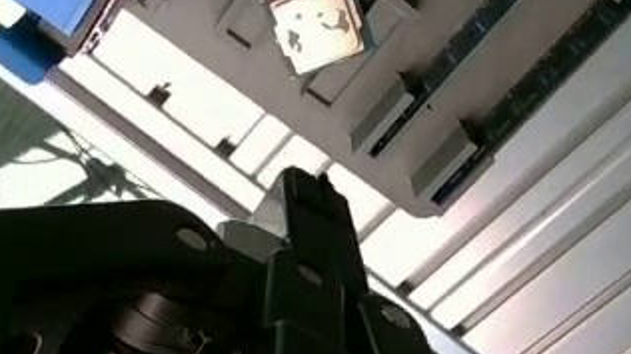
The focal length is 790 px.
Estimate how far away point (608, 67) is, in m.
0.346
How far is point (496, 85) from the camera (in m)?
0.346
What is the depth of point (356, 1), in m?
0.321
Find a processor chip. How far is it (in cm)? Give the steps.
Pixel: (318, 21)
Endpoints: (276, 38), (358, 6)
Size in pixels = √((358 - 276)² + (38 - 6)²) = 88 px
Physical size ≈ 3.6 cm
Depth = focal length · physical size / size in pixels = 790 · 3.6 / 88 = 32.3 cm
